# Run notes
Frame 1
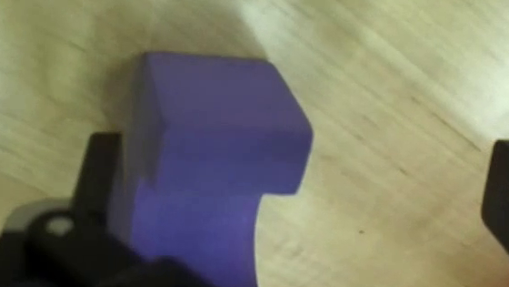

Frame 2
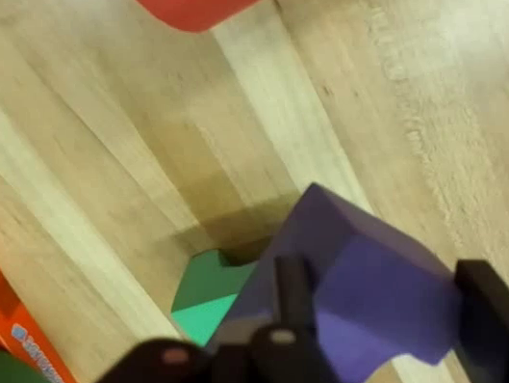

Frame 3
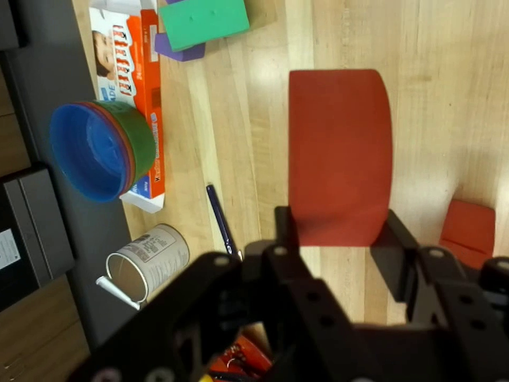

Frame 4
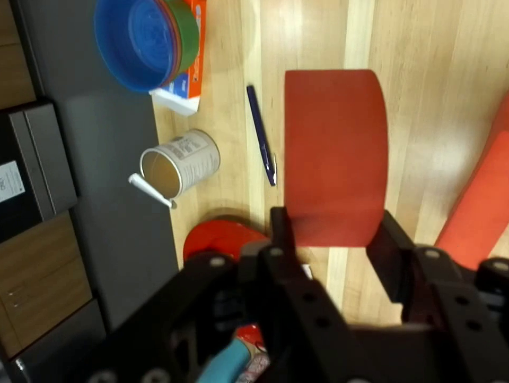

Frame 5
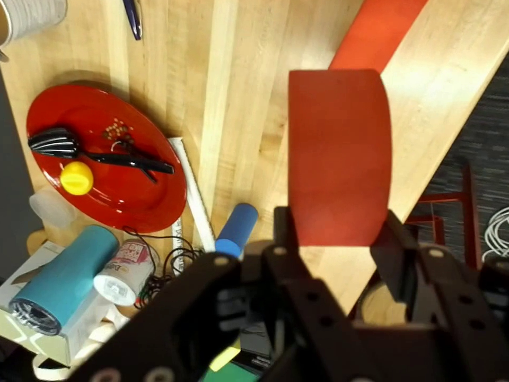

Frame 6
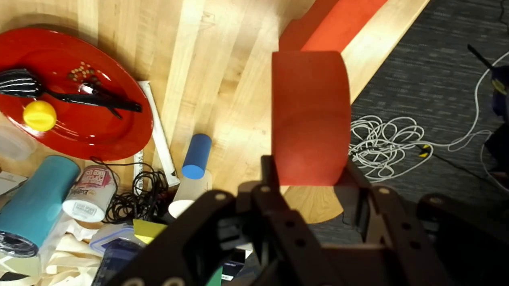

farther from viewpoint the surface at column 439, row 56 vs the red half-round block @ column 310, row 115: the surface at column 439, row 56
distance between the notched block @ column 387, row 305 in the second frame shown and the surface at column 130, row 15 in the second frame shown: 6.4 inches
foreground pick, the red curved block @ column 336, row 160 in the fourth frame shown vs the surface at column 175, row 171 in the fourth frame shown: the red curved block @ column 336, row 160 in the fourth frame shown
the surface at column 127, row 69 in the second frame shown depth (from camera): 11.1 inches
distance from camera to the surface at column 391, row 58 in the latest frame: 60.7 inches
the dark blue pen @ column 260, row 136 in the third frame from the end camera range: 20.0 inches
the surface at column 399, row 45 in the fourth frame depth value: 15.0 inches
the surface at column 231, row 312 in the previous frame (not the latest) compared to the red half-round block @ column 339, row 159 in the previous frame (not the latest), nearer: the surface at column 231, row 312 in the previous frame (not the latest)
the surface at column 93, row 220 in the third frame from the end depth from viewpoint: 115.6 inches
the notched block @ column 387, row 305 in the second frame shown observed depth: 6.2 inches
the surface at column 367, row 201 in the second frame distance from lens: 11.8 inches
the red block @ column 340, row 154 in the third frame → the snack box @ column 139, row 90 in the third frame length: 14.7 inches
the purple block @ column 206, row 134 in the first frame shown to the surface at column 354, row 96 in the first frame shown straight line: 2.8 inches
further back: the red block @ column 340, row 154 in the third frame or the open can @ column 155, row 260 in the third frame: the open can
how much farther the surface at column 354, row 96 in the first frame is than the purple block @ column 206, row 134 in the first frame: 2.2 inches
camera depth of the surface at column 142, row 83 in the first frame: 6.8 inches
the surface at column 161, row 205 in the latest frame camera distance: 25.2 inches
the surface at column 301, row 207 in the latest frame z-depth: 49.1 inches
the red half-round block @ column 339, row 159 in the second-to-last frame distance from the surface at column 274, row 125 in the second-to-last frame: 13.2 inches
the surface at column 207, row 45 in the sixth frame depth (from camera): 16.6 inches
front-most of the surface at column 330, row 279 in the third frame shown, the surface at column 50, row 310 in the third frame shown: the surface at column 330, row 279 in the third frame shown
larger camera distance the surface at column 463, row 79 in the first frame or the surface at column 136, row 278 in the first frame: the surface at column 463, row 79 in the first frame
